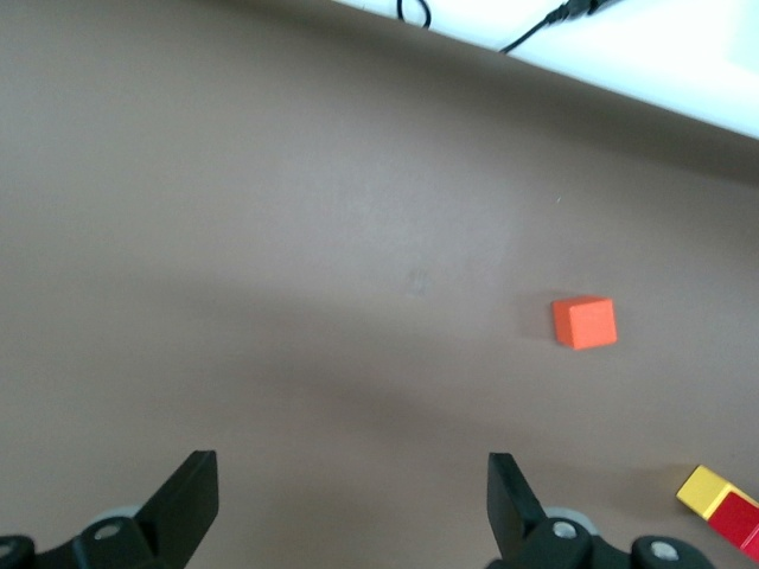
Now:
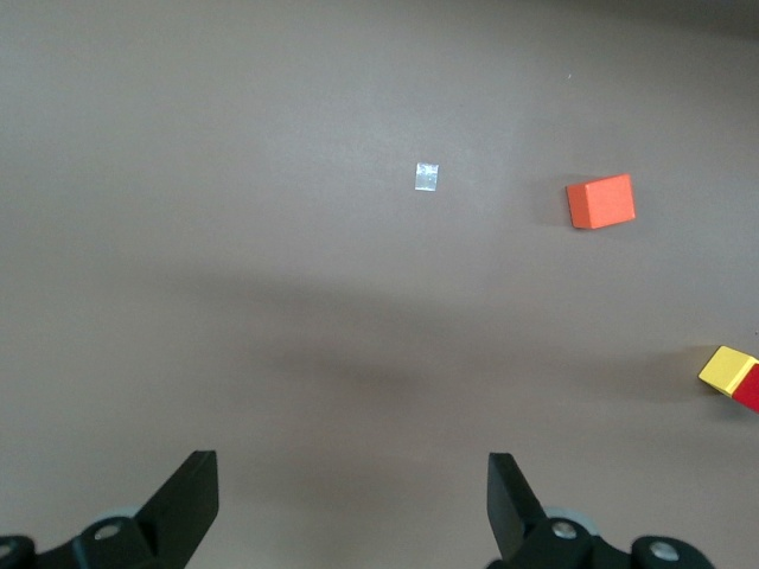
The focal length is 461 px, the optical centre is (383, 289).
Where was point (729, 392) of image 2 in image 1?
[706, 518]
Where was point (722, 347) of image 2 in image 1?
[700, 467]
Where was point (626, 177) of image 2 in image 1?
[609, 302]
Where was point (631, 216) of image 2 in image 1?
[613, 339]
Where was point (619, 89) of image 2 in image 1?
[606, 214]
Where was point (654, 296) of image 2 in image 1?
[633, 413]
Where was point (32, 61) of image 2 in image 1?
[47, 146]
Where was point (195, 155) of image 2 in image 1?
[192, 245]
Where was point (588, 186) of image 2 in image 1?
[573, 307]
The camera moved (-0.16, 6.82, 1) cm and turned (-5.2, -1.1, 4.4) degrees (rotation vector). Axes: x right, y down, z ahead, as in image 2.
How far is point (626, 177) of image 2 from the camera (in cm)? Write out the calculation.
Match in image 1: (609, 302)
Lens distortion: small
With the camera's turn undone = (609, 302) rotated by (5.2, 1.1, -4.4) degrees = (620, 242)
Disparity in y = 242 − 177 = 65 px
Pixels from centre = 242 − 289 = -47 px
Depth = (focal length × move down − pixels from centre × move ahead) ÷ disparity = (461 × 6.82 − (-47) × 1) ÷ 65 = (3144.02 − (-47)) ÷ 65 = 3191.02 ÷ 65 = 49.1 cm
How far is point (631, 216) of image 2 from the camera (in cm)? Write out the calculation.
Match in image 1: (613, 339)
Lens distortion: small
With the camera's turn undone = (613, 339) rotated by (5.2, 1.1, -4.4) degrees = (625, 279)
Disparity in y = 279 − 216 = 63 px
Pixels from centre = 279 − 289 = -10 px
Depth = (focal length × move down − pixels from centre × move ahead) ÷ disparity = (461 × 6.82 − (-10) × 1) ÷ 63 = (3144.02 − (-10)) ÷ 63 = 3154.02 ÷ 63 = 50.1 cm
